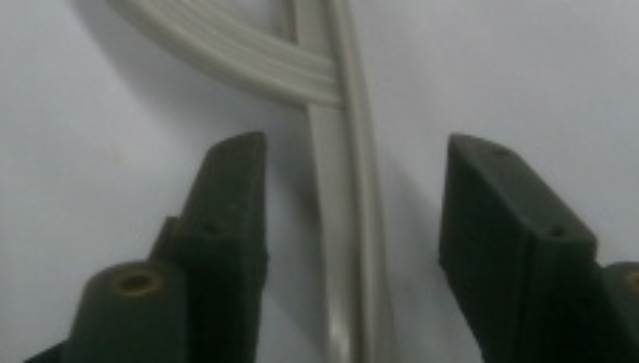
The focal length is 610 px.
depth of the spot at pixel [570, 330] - 7.4 centimeters
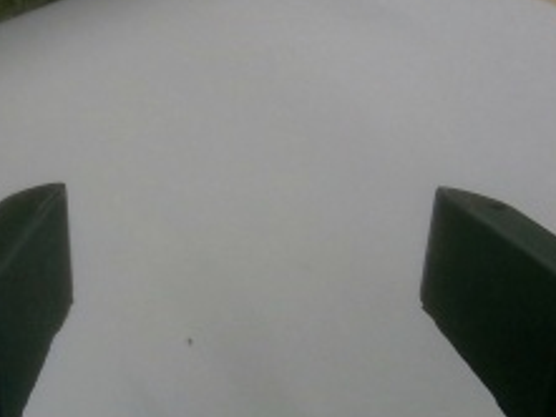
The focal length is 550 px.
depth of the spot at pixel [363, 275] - 24.1 centimeters
